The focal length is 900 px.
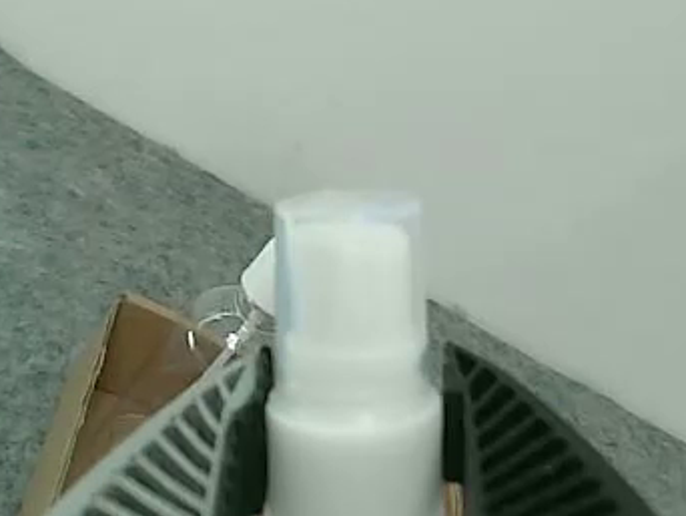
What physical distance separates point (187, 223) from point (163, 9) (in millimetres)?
133

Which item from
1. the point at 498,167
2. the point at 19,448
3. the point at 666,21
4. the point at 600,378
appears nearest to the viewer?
the point at 19,448

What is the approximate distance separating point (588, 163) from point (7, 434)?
1.266 feet

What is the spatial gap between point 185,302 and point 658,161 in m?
0.313

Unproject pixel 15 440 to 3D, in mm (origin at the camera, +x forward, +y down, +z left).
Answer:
(387, 76, 136)

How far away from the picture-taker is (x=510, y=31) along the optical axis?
545 mm

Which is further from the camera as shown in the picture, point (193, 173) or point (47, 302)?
point (193, 173)

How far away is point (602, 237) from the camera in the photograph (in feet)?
2.023

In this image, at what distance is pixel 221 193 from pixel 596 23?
267mm

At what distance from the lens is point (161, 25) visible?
57.8 centimetres

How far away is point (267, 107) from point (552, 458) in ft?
1.694

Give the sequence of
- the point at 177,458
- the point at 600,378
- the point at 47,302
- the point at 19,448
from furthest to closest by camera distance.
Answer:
the point at 600,378 → the point at 47,302 → the point at 19,448 → the point at 177,458

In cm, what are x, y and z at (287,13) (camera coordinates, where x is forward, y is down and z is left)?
(56.3, -15.1, 3.4)

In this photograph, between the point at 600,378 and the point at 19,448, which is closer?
the point at 19,448

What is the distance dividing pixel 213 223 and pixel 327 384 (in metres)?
0.480

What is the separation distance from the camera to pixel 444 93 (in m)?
0.577

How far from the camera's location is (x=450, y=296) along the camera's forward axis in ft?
2.186

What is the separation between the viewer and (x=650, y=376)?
672 mm

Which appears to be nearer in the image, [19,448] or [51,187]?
[19,448]

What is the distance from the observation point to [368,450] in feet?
0.380

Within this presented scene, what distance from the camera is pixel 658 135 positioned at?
56.7cm

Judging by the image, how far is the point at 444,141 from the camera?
59.6 centimetres

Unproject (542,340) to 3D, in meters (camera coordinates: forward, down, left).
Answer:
(0.674, 0.062, -0.151)
